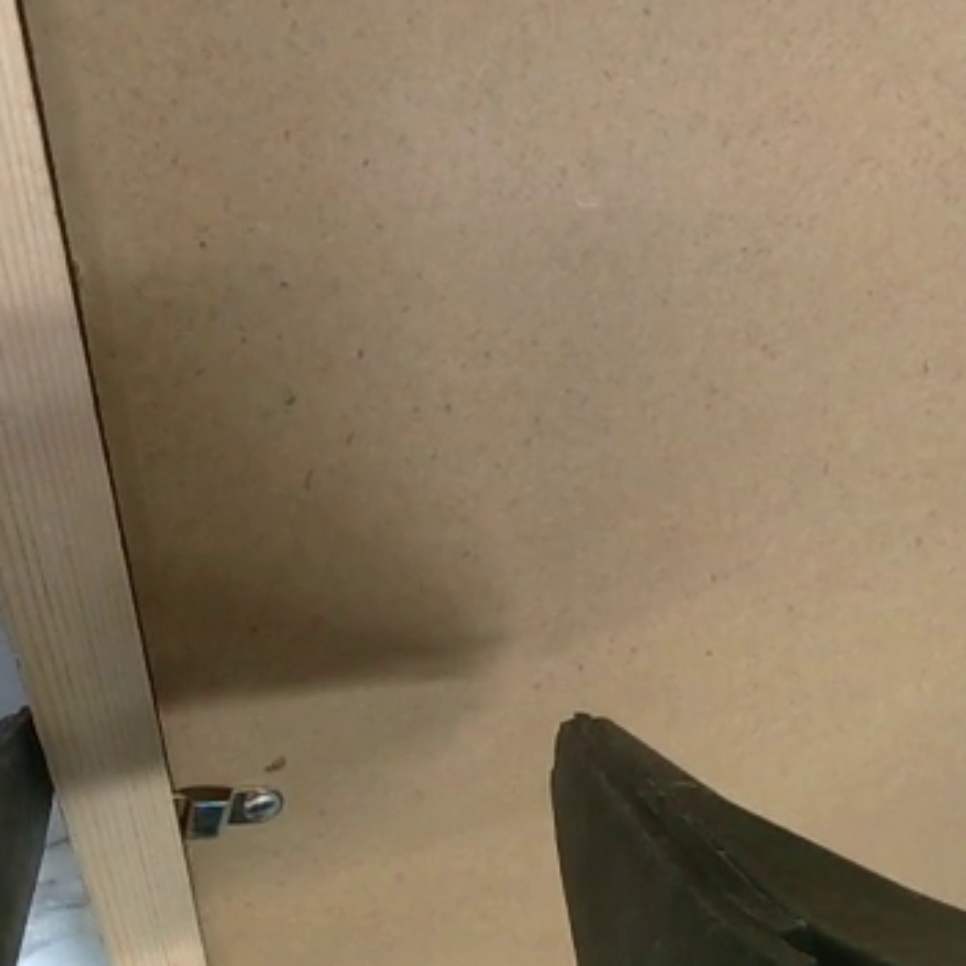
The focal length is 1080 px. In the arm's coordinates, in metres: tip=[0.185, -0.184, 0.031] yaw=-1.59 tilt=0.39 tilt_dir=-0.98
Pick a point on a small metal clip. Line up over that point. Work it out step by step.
Small metal clip: at (207, 808)
Spot straight below the gripper: (286, 684)
Gap right in the picture ≈ -0.014 m
Gap up in the picture ≈ -0.021 m
Picture right, in the arm's axes = (cos(yaw), sin(yaw)) = (cos(-1.59), sin(-1.59)) = (-0.019, -1.000)
Picture up, in the arm's axes = (-sin(yaw), cos(yaw)) = (1.000, -0.019)
Move = gap right * picture right + gap up * picture up = -0.014 * (-0.019, -1.000) + (-0.021) * (1.000, -0.019) = (-0.021, 0.014) m
Goal = tip + move = (0.185, -0.184) + (-0.021, 0.014) = (0.164, -0.170) m
Distance to move = sqrt((-0.021)^2 + 0.014^2) = 0.025 m
Already lined up (within 0.02 m)? 0.025 >= 0.02, so no
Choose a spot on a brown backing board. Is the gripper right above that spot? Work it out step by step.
Brown backing board: at (690, 341)
Spot straight below the gripper: (286, 684)
Gap right in the picture ≈ 0.058 m
Gap up in the picture ≈ 0.046 m
Picture right, in the arm's axes = (cos(yaw), sin(yaw)) = (cos(-1.59), sin(-1.59)) = (-0.019, -1.000)
Picture up, in the arm's axes = (-sin(yaw), cos(yaw)) = (1.000, -0.019)
Move = gap right * picture right + gap up * picture up = 0.058 * (-0.019, -1.000) + 0.046 * (1.000, -0.019) = (0.045, -0.059) m
Goal = tip + move = (0.185, -0.184) + (0.045, -0.059) = (0.230, -0.243) m
Distance to move = sqrt(0.045^2 + (-0.059)^2) = 0.074 m
Lined up (within 0.02 m)? 0.074 >= 0.02, so no
